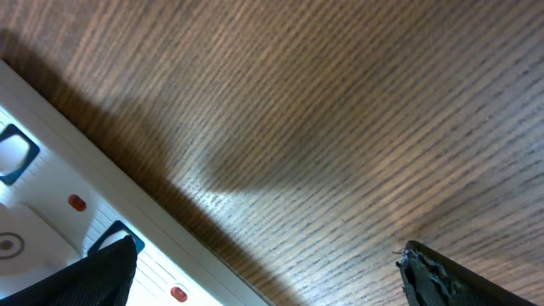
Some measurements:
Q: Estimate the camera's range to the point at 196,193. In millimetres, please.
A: 118 mm.
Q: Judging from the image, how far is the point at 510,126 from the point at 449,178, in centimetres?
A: 2.3 cm.
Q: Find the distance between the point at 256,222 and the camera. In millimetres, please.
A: 116 mm.
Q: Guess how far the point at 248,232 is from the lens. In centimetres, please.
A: 11.9 cm.
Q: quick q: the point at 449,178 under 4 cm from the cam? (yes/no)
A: No.
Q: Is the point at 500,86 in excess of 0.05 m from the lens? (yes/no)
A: Yes.
